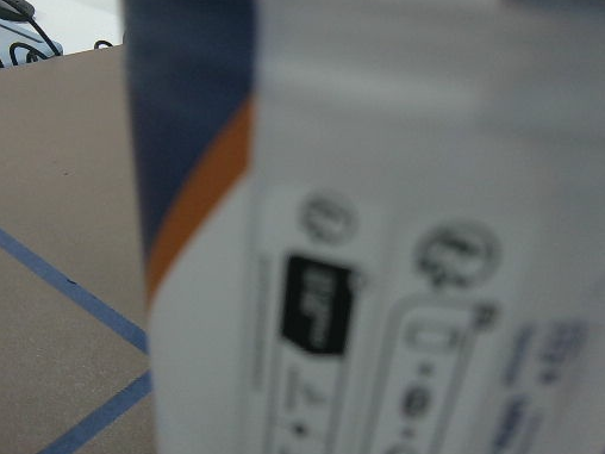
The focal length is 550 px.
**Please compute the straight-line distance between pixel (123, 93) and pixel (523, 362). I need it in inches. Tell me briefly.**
The estimated distance from pixel (523, 362) to pixel (123, 93) is 20.0 inches.

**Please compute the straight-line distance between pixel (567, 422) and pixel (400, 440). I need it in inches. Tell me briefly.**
The estimated distance from pixel (400, 440) to pixel (567, 422) is 1.5 inches.

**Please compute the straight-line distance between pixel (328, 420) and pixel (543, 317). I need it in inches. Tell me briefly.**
The estimated distance from pixel (543, 317) to pixel (328, 420) is 1.6 inches.

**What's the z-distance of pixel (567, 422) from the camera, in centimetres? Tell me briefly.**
Along the camera's viewing axis, pixel (567, 422) is 11.3 centimetres out.

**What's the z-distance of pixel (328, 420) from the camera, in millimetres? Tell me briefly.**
The z-distance from the camera to pixel (328, 420) is 101 millimetres.

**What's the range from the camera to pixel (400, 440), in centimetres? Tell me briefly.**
Pixel (400, 440) is at a depth of 10.1 centimetres.

